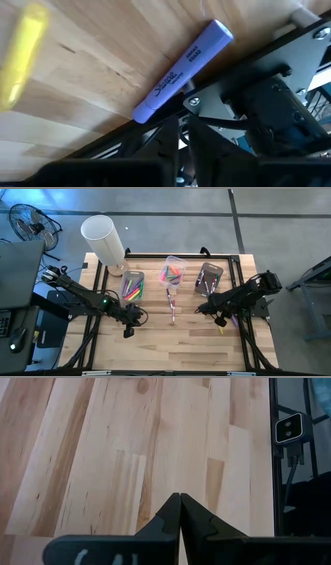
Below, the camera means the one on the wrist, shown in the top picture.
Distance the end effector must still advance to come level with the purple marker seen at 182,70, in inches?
Still 1.4 inches.
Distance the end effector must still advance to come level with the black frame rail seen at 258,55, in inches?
Still 1.7 inches.
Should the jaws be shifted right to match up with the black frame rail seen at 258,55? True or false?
true
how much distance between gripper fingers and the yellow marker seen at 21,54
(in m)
It's 0.104 metres.
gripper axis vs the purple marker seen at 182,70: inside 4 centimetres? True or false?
true
